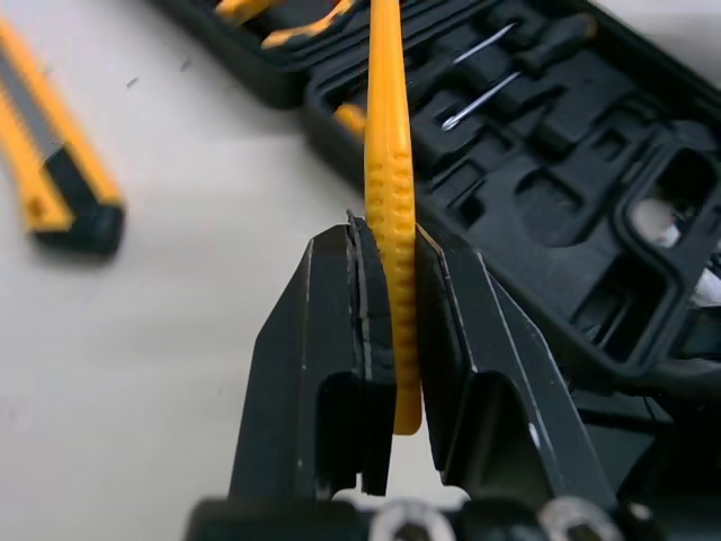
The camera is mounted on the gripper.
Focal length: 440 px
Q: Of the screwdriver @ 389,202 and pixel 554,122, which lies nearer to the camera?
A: The screwdriver @ 389,202
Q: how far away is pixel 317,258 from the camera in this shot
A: 7.3 cm
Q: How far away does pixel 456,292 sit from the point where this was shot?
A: 6.6 cm
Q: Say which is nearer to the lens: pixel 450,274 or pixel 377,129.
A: Pixel 450,274
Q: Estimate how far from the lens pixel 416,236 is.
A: 8.9 cm
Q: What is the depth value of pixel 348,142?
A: 21.0 cm
